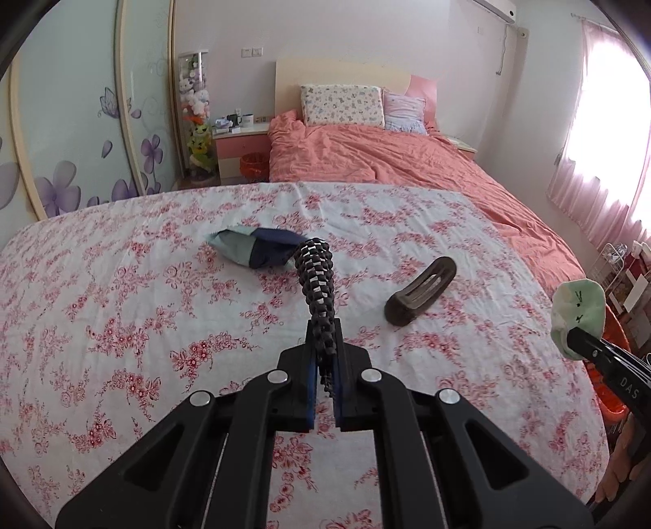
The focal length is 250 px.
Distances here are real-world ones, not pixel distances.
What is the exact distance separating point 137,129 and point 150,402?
1.707m

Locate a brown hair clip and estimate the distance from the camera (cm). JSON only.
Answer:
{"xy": [421, 290], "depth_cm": 23.8}

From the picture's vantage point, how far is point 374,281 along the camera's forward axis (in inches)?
10.10

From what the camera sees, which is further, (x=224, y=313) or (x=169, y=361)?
(x=224, y=313)

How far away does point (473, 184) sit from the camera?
4.054 feet

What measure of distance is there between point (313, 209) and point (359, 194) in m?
0.091

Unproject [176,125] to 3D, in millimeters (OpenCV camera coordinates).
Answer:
(-1289, -1228, 1662)

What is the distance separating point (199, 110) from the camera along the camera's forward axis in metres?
1.540

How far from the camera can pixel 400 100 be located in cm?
180.0

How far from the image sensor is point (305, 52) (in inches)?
60.39

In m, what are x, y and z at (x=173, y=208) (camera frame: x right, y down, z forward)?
(-0.233, -0.088, 0.334)

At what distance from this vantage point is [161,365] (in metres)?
0.166

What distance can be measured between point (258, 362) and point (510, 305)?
288mm

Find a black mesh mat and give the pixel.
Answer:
[317, 276]

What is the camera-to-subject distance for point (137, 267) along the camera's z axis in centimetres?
24.1

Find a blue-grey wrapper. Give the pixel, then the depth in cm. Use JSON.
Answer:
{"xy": [256, 245], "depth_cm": 24.8}

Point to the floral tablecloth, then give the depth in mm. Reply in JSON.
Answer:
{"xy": [122, 309], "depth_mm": 197}

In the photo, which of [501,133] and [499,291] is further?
[501,133]

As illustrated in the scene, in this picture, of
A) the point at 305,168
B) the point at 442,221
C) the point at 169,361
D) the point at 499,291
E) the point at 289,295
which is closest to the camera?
the point at 169,361

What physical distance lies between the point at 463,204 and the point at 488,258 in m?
0.160

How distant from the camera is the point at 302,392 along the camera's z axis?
0.072 metres
